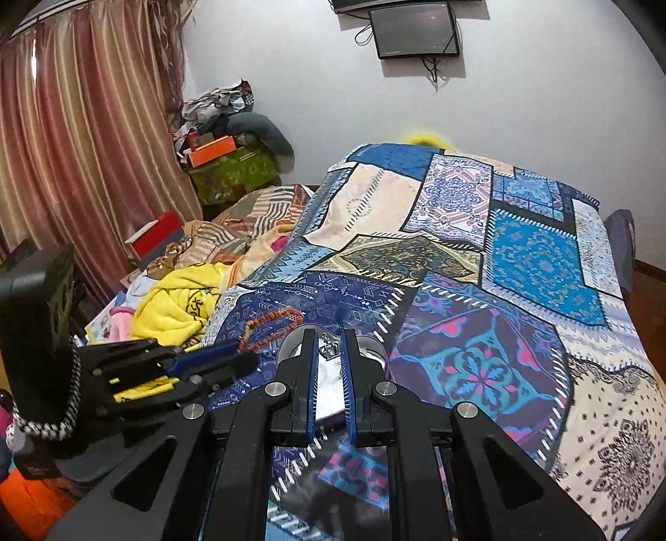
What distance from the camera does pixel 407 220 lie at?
0.521m

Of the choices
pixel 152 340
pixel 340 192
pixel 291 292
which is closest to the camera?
pixel 152 340

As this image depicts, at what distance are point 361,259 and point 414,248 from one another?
0.294 ft

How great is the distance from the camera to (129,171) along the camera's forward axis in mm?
1267

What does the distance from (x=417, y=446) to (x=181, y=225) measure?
1.324 m

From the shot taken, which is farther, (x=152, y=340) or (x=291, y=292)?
(x=291, y=292)

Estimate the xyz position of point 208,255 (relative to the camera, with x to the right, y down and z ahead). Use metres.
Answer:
(-0.397, -0.048, 0.776)

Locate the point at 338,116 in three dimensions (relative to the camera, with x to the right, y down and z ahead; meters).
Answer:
(0.035, -0.880, 1.323)

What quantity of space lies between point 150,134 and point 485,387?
2.043 meters

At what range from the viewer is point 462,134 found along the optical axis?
107.4cm

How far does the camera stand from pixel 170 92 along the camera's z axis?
1378mm

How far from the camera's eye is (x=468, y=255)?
0.381 meters

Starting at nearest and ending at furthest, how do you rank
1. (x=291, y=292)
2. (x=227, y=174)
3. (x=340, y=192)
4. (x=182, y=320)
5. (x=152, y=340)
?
(x=152, y=340), (x=291, y=292), (x=182, y=320), (x=340, y=192), (x=227, y=174)

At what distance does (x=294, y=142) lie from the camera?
1567 mm

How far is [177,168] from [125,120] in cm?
56.5

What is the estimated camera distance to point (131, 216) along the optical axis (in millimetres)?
1352

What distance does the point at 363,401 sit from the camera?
0.073 meters

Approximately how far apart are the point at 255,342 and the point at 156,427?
0.619 feet

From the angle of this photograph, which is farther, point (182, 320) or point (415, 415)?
point (182, 320)

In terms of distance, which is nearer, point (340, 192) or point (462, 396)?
point (462, 396)

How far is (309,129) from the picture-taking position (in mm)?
1458

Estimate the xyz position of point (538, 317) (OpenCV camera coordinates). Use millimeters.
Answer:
(271, 60, 264)

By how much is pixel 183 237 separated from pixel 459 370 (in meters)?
1.088
